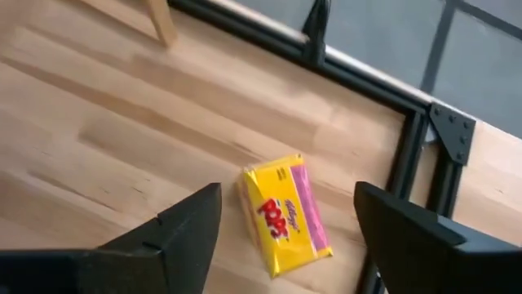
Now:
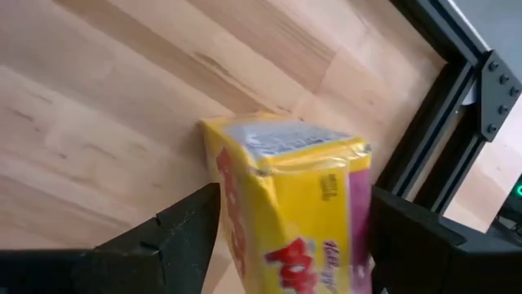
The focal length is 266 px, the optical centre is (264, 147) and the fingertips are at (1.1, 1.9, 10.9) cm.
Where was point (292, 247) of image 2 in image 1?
[268, 203]
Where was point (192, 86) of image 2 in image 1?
[229, 161]
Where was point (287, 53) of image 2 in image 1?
[284, 132]
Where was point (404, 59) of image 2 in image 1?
[371, 120]
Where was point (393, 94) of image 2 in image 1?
[369, 144]
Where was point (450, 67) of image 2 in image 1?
[408, 118]
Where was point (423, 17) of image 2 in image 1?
[373, 93]
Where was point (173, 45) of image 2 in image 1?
[216, 140]
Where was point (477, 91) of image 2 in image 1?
[435, 130]
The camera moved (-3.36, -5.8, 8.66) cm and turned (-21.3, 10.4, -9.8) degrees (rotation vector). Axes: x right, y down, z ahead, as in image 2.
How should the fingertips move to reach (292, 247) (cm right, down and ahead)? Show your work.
Match in image 1: (268, 203)
Lens distortion: small
Corrected for the turn = (268, 203) rotated by (21.3, -10.4, 9.8) degrees = (218, 99)
Disparity in y = 99 - 247 = -148 px
Pixels from centre = 99 - 147 = -48 px
Depth = (focal length × move down - pixels from centre × move ahead) / disparity = (266 × (-5.8) - (-48) × 8.66) / (-148) = (-1542.8 - (-415.68)) / (-148) = -1127.12 / (-148) = 7.6 cm
Right of the camera = (x - centre x) × depth / focal length = (292 - 264) × 7.6 / 266 = 0.8 cm
Down from the camera = (y - centre y) × depth / focal length = (247 - 147) × 7.6 / 266 = 2.9 cm
Offset = (right, down, depth) - fingertips = (0.8, 2.9, 7.6) - (1.1, 1.9, 10.9) = (-0.3, 1.0, -3.3) cm
Would the fingertips close on that exact spot? maybe
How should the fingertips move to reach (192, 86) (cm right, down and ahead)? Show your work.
Match in image 1: (229, 161)
Lens distortion: small
Corrected for the turn = (229, 161) rotated by (21.3, -10.4, 9.8) degrees = (181, 46)
Disparity in y = 46 - 86 = -40 px
Pixels from centre = 46 - 147 = -101 px
Depth = (focal length × move down - pixels from centre × move ahead) / disparity = (266 × (-5.8) - (-101) × 8.66) / (-40) = (-1542.8 - (-874.66)) / (-40) = -668.14 / (-40) = 16.7 cm
Right of the camera = (x - centre x) × depth / focal length = (192 - 264) × 16.7 / 266 = -4.5 cm
Down from the camera = (y - centre y) × depth / focal length = (86 - 147) × 16.7 / 266 = -3.8 cm
Offset = (right, down, depth) - fingertips = (-4.5, -3.8, 16.7) - (1.1, 1.9, 10.9) = (-5.6, -5.7, 5.8) cm
Would the fingertips close on that exact spot? no
